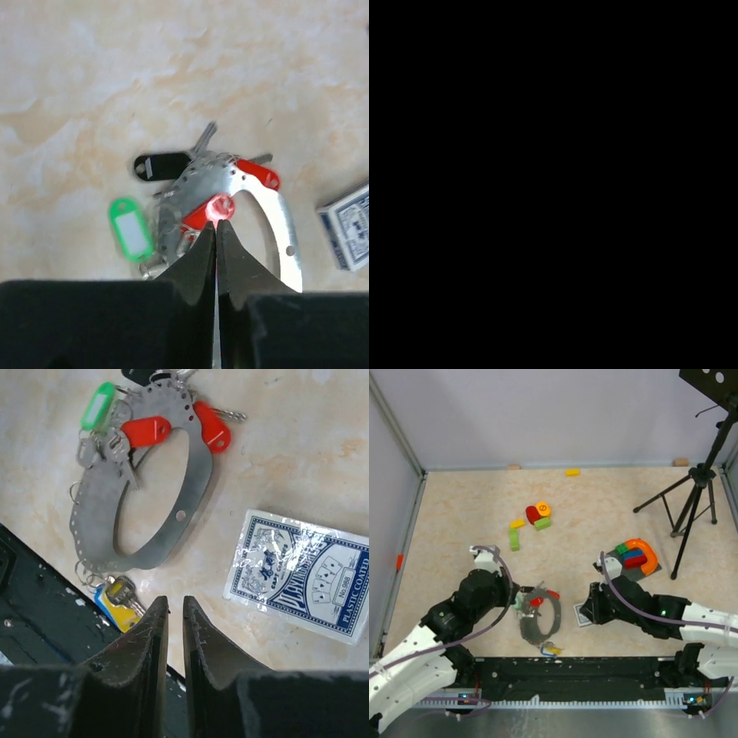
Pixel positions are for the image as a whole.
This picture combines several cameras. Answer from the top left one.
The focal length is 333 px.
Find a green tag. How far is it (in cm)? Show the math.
Position in the image: (132, 229)
Edges: (120, 198), (142, 261)
Size in pixels = √((142 - 120)² + (261 - 198)²) = 67 px
Actual size ≈ 4.9 cm
Depth = focal length × actual size / size in pixels = 333 × 4.9 / 67 = 24.4 cm
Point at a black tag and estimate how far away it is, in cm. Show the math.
Position in the image: (160, 164)
Edges: (133, 168), (187, 164)
Size in pixels = √((187 - 133)² + (168 - 164)²) = 54 px
Actual size ≈ 4.2 cm
Depth = focal length × actual size / size in pixels = 333 × 4.2 / 54 = 25.9 cm
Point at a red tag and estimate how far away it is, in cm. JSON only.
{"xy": [209, 213], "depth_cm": 25.8}
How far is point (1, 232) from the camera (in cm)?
21.6
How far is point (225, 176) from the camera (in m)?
0.272
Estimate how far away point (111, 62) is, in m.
0.251
